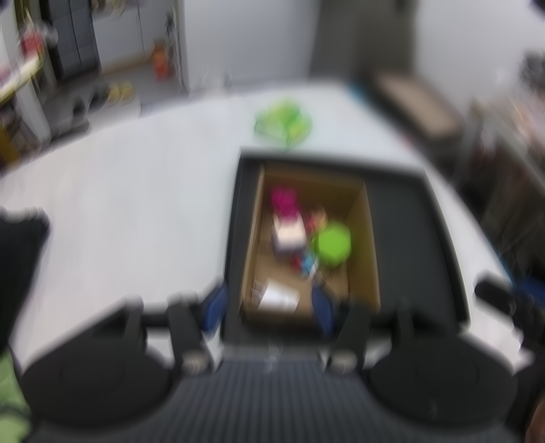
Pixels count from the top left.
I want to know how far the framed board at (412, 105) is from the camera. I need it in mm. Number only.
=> 752
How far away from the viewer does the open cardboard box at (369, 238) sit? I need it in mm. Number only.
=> 306
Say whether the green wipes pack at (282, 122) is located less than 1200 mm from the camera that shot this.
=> Yes.
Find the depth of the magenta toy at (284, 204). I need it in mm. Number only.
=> 365
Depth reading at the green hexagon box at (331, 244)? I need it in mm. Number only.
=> 337
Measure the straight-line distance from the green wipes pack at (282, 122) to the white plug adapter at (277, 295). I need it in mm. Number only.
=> 415
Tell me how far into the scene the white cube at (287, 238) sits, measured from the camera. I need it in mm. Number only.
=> 342
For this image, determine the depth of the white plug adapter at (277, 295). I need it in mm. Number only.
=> 318
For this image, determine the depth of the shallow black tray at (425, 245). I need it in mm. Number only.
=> 423
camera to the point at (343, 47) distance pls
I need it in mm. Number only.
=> 1242
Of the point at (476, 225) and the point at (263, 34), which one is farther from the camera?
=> point at (263, 34)
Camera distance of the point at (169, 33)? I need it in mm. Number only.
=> 1275
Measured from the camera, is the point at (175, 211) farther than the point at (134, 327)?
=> Yes.
